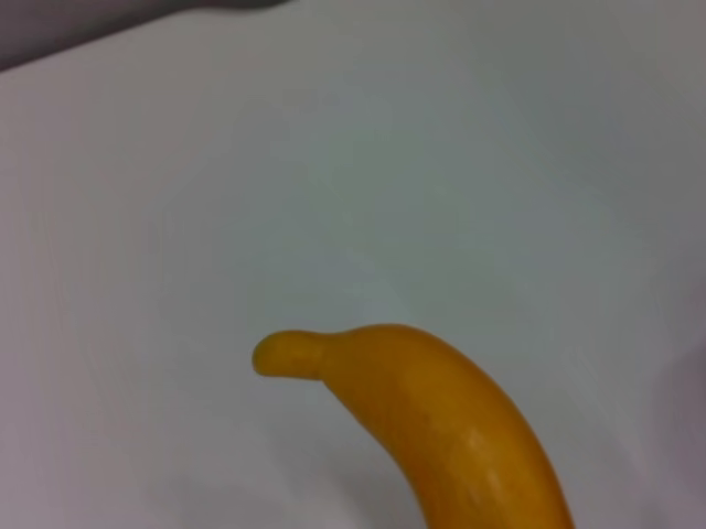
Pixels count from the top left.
measured depth of the point at <183, 507> = 0.299 m
the point at <424, 168> distance from lens = 0.391 m
the point at <676, 136> range from camera = 0.390 m
the point at <186, 90> behind the point at <547, 237> (depth) = 0.075 m
the point at <645, 493> depth (from camera) = 0.290 m
camera-to-point at <180, 312> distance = 0.350 m
